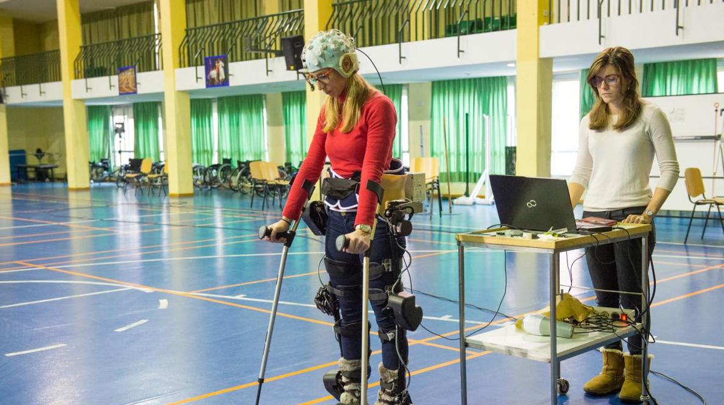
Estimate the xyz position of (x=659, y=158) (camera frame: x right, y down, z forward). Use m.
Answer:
(1.28, -0.19, 3.32)

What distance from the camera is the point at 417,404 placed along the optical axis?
135 inches

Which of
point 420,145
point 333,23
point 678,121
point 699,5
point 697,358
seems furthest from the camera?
point 420,145

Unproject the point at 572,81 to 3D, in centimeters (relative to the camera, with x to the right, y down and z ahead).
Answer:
(412, -238, 1511)

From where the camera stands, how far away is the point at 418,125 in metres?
17.1

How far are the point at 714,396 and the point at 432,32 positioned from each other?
47.3 ft

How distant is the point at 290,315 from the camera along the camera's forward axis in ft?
17.6

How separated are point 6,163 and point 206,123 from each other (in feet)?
22.5

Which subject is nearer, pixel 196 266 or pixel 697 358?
pixel 697 358

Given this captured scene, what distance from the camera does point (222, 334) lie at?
15.9ft

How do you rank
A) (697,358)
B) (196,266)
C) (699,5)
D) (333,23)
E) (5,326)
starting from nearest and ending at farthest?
1. (697,358)
2. (5,326)
3. (196,266)
4. (699,5)
5. (333,23)

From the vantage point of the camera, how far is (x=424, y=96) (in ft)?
55.4

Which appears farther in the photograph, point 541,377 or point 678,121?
point 678,121

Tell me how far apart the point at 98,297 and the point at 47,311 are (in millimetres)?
505

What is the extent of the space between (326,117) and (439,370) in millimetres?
1569

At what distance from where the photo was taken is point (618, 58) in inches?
128

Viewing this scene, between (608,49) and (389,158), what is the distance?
3.59ft

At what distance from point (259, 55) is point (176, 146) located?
282cm

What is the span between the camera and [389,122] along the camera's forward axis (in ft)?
9.65

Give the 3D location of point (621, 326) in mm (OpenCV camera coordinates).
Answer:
(1106, 528, 3270)

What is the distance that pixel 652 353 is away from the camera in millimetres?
4208

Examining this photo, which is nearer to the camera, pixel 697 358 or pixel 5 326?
pixel 697 358

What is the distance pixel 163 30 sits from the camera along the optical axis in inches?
691
